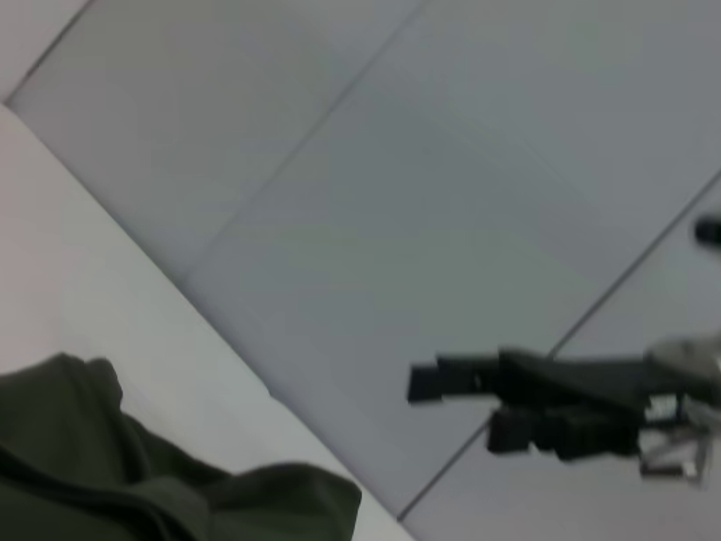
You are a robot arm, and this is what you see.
**Answer this for the image: the point at (372, 330) closer to the camera than the point at (3, 352)? Reply YES or NO.**
NO

**Answer this for the image: the point at (35, 213) closer to the camera than the point at (106, 20)? Reply YES or NO.**
YES

**How far is the point at (390, 450) to the point at (3, 352)? In inches, please.**
Straight line: 18.8 in.

**Now find how far the point at (106, 20) is from the point at (417, 533). In inches, please.**
Roughly 30.4 in in a straight line.

**What's the distance to the point at (390, 450) from the camera position? In inches, please.**
I'd say 35.4 in.

**How far back from the lens is the point at (551, 20)? In inches, please.**
Roughly 37.4 in from the viewpoint.

